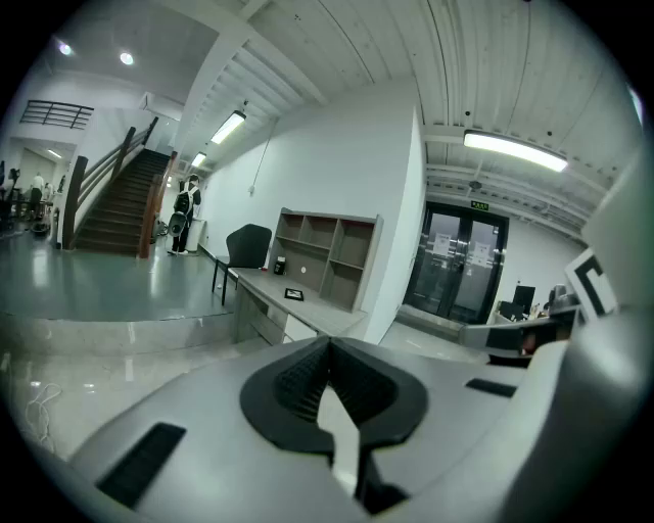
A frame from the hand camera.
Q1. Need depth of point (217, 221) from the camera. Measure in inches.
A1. 108.6 in

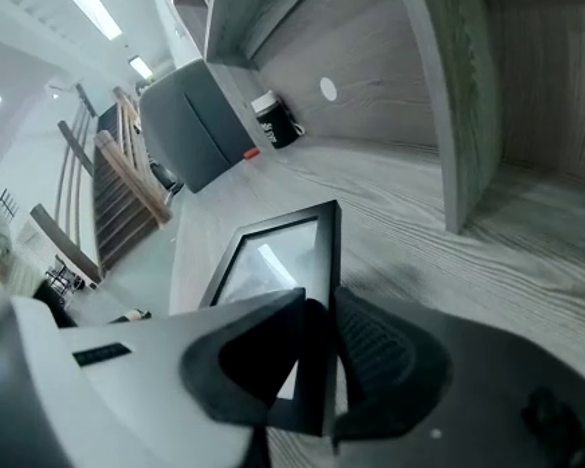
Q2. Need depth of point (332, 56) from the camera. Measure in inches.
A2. 9.9 in

